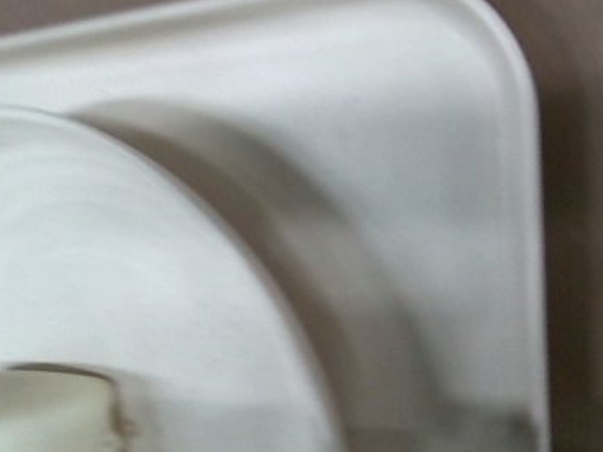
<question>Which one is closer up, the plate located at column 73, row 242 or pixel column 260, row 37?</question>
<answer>Pixel column 260, row 37.</answer>
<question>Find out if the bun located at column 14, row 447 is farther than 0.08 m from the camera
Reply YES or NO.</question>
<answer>YES.</answer>
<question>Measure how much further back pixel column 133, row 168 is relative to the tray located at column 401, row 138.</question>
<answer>About 0.030 m.</answer>
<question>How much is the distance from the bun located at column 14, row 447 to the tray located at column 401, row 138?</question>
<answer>About 0.132 m.</answer>
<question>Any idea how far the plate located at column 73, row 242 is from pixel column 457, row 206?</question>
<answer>About 0.118 m.</answer>
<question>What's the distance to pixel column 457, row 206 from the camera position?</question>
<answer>About 0.153 m.</answer>
